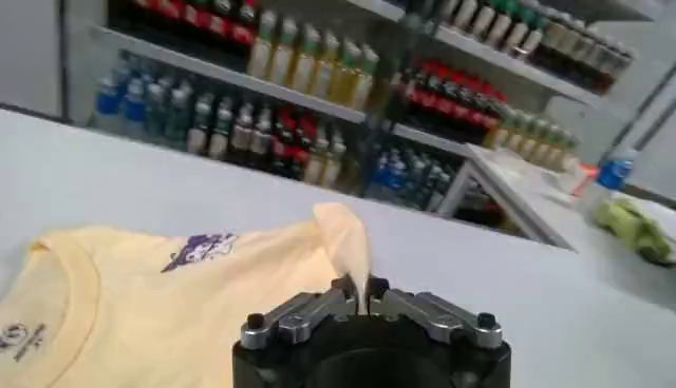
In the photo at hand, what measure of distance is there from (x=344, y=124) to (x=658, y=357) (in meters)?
1.17

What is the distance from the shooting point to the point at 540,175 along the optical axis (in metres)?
1.20

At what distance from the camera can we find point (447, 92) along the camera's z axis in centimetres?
130.8

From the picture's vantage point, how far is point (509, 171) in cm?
110.1

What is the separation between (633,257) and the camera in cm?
83.9

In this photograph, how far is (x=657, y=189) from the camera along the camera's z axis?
104.25 inches

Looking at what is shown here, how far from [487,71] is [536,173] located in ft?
1.92

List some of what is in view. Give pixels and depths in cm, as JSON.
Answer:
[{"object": "T-shirt", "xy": [160, 307], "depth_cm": 27.2}]

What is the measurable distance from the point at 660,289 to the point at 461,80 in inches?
35.27

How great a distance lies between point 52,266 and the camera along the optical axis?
27.2cm

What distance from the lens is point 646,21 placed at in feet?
4.53

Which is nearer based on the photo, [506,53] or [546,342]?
[546,342]

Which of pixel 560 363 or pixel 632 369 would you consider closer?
pixel 560 363

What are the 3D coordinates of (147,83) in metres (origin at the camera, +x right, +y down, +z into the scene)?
(-0.650, -0.390, 1.173)

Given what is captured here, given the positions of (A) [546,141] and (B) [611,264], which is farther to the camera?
(A) [546,141]

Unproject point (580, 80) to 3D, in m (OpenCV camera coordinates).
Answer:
(0.987, -0.484, 1.413)

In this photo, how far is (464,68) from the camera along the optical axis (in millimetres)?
1511

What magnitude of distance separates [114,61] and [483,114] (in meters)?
1.36
